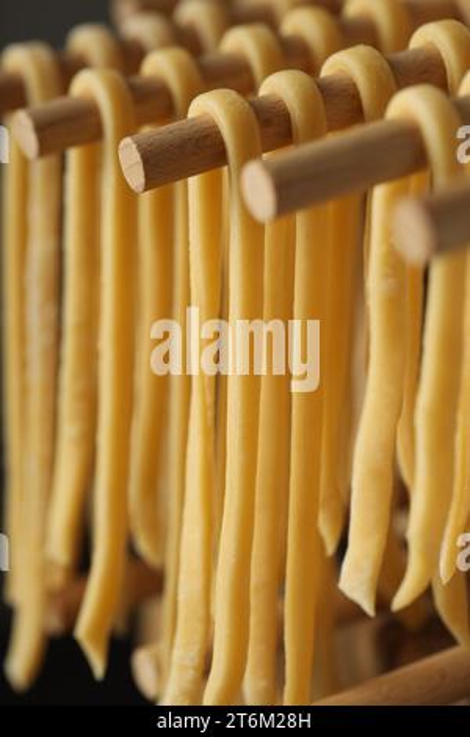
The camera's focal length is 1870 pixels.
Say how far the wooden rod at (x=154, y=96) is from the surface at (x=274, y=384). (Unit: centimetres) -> around 10.0 cm
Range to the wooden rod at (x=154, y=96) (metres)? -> around 0.557 m
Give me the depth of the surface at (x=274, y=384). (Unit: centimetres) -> around 51.9 cm
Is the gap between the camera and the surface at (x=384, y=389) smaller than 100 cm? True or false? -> true
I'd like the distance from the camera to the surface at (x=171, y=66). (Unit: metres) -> around 0.553 m
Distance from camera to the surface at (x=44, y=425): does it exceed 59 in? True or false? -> false
